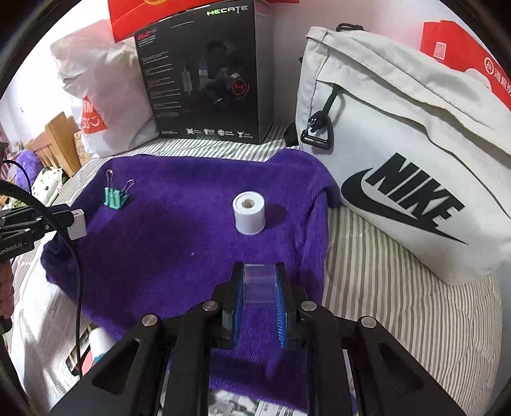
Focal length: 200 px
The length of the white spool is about 4.2 cm.
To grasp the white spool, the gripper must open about 2.8 cm.
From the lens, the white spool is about 17.3 cm away.
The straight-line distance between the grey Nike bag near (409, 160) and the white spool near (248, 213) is 15.0 cm.
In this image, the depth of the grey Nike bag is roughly 12.4 cm.
